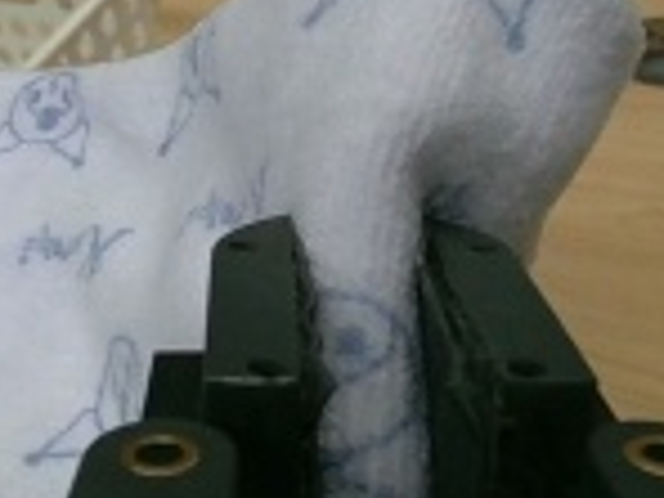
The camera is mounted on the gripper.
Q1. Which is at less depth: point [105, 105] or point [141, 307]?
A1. Point [141, 307]

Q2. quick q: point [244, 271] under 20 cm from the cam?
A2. Yes

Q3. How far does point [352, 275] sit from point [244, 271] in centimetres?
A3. 1.0 cm

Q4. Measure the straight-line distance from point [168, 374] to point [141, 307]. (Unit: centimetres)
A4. 5.5 cm

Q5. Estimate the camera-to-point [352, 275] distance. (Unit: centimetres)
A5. 9.1 cm

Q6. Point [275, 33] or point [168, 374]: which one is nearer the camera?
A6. Point [168, 374]

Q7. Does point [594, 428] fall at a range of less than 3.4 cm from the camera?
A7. No

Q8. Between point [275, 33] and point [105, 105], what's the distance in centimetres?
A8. 7.4 cm

